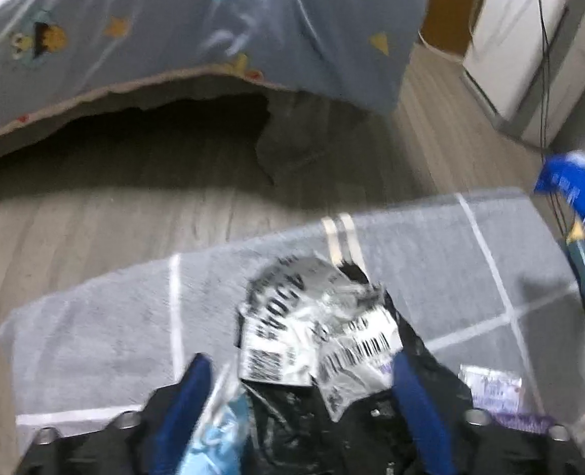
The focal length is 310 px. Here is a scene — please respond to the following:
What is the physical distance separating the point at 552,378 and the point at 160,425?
273 mm

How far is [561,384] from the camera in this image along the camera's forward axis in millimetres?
162

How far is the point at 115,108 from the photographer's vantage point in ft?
1.653

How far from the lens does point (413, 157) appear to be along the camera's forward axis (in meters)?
0.639

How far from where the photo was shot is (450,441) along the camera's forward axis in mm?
57

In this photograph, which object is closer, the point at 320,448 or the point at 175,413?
the point at 175,413

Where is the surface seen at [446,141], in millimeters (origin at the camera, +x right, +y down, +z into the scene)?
(380, -251, 689)

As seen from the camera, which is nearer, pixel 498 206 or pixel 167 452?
pixel 167 452

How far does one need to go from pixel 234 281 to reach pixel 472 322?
6.95 inches

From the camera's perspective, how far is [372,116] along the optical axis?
0.718 m

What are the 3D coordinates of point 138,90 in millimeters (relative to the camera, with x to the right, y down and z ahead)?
(-274, -271, 468)

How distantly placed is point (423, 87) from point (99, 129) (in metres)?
0.947

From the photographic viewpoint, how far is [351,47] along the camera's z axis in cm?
37.5

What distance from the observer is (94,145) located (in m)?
0.647

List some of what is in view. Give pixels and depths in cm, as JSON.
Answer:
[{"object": "grey checked rug", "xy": [100, 338], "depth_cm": 18.2}, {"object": "crumpled black-and-silver bag", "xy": [327, 348], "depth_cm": 12.7}]

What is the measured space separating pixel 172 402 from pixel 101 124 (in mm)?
866

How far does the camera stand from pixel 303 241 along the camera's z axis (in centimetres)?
22.7

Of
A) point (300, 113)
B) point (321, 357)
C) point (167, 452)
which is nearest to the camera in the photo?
point (167, 452)
